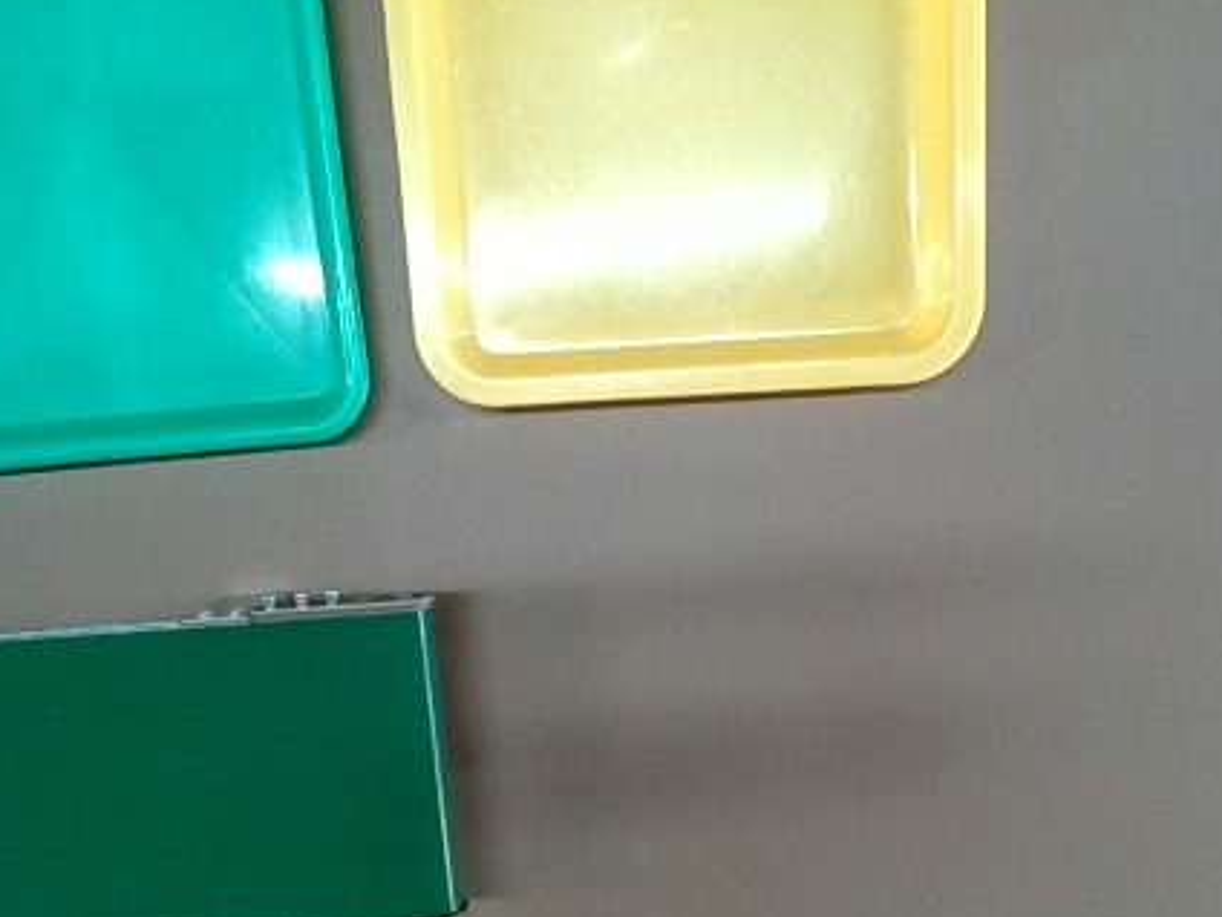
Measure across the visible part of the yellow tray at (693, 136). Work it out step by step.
Real size ~ 26.6 cm
Edges: (402, 162), (981, 162)
Size in the image = 981 - 402 = 579 px
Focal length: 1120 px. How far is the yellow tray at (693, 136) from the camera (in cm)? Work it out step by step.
Depth = focal length * real size / size in the image = 1120 * 26.6 / 579 = 51.5 cm
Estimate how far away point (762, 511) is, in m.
0.56
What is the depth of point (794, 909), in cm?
60.4
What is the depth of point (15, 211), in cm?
53.9
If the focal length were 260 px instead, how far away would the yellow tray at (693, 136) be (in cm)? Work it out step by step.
Depth = focal length * real size / size in the image = 260 * 26.6 / 579 = 11.9 cm
